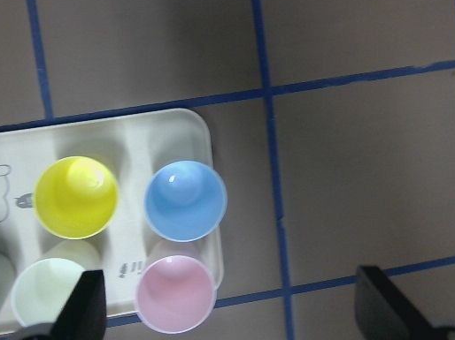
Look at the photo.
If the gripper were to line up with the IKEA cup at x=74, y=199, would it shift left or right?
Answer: left
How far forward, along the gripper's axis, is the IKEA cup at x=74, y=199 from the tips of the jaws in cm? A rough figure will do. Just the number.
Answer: 27
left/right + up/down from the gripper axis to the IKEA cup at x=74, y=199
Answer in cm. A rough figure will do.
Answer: left 14 / down 5
